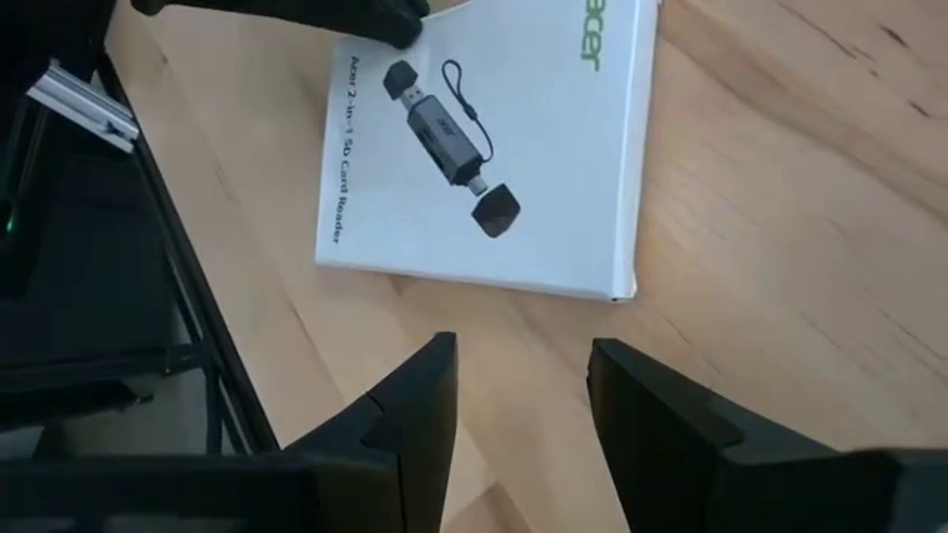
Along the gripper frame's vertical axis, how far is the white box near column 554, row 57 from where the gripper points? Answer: Up by 6.3cm
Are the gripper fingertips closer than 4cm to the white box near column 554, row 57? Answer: No
